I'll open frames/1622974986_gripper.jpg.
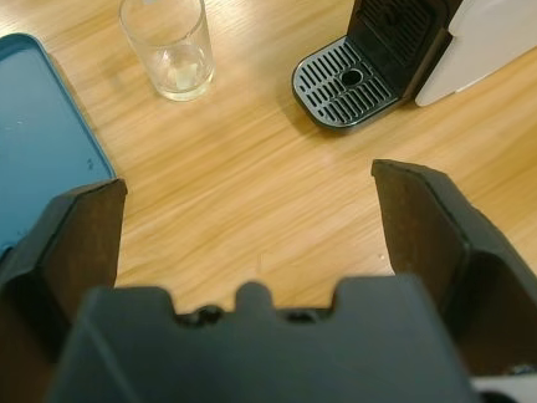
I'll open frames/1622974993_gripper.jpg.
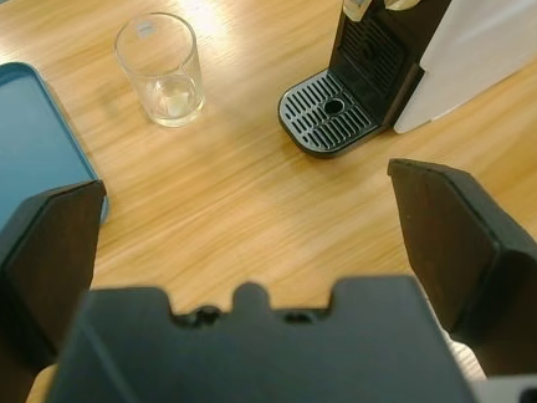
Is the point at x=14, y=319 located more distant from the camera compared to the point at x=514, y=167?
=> no
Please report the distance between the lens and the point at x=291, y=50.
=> 16.7 inches or so.
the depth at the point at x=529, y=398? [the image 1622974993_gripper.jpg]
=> That's 1.9 inches.
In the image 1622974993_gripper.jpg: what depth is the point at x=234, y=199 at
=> The depth is 14.0 inches.
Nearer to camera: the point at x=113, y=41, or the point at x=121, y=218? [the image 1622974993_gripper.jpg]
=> Looks like the point at x=121, y=218.
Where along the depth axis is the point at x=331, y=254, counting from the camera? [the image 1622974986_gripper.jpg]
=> I'd estimate 12.7 inches.
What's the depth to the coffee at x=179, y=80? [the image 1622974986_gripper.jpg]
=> Its depth is about 13.6 inches.
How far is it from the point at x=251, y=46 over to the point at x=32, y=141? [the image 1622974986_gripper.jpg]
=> Best guess: 9.6 inches.
